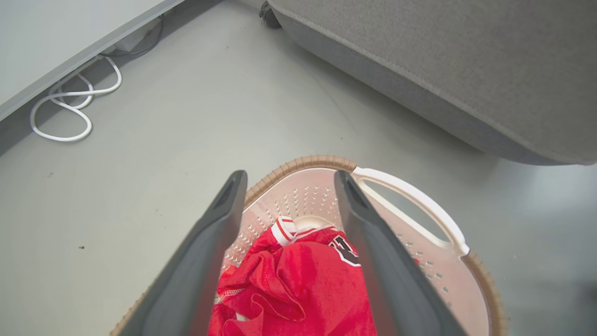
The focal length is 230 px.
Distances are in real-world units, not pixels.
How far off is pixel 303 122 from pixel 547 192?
0.441 meters

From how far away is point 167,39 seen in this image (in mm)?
546

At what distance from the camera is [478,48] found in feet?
0.787

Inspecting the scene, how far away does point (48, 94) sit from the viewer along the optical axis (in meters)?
0.440

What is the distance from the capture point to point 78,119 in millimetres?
440

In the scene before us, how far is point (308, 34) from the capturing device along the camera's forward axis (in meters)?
0.398

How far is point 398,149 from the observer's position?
41.4 centimetres

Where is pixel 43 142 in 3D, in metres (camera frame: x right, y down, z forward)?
(-0.496, -0.037, 0.418)

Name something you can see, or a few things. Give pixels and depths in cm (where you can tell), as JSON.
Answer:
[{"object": "clothing", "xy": [303, 280], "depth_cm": 23.8}, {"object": "seat", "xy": [466, 70], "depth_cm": 26.2}, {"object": "white cable", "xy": [65, 107]}, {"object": "basket", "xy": [303, 163]}]

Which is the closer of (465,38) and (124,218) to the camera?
(465,38)

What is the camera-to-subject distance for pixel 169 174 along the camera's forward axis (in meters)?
0.393

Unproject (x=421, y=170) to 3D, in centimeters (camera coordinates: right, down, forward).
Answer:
(21.3, 1.5, 39.3)

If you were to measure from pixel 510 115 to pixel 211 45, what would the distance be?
0.579m

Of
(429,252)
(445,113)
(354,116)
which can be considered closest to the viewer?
(429,252)

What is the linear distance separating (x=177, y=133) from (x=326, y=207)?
1.051 feet

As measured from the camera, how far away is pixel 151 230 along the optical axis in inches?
13.81

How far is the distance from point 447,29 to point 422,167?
0.222 metres

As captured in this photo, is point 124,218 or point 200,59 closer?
point 124,218
